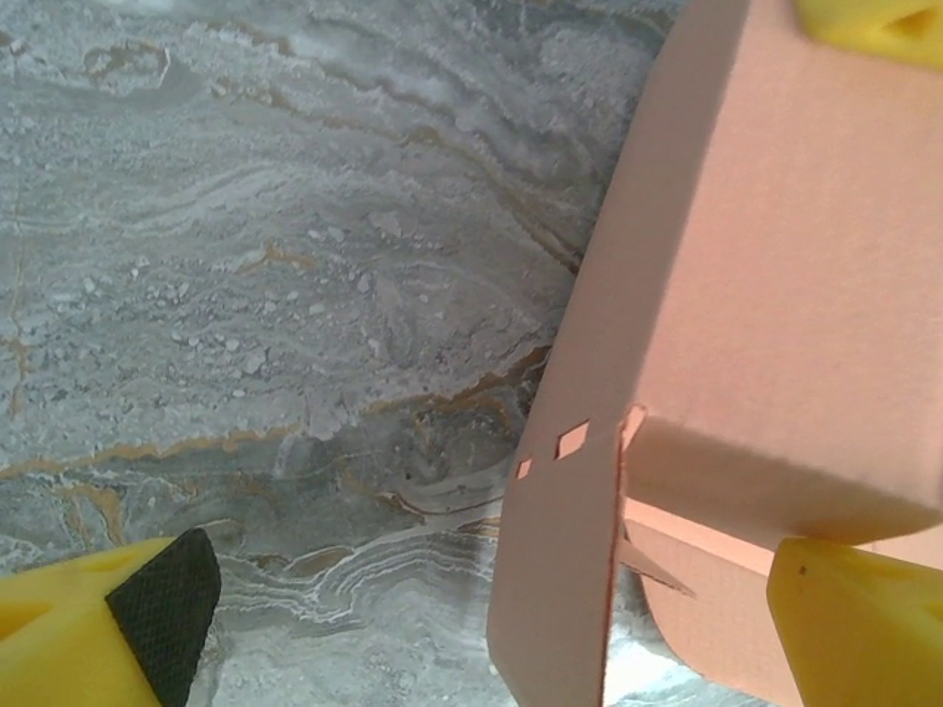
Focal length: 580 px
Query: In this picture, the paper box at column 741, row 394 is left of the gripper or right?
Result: Right.
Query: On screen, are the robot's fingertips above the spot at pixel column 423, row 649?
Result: Yes.
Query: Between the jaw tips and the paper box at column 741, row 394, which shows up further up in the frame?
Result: The paper box at column 741, row 394.
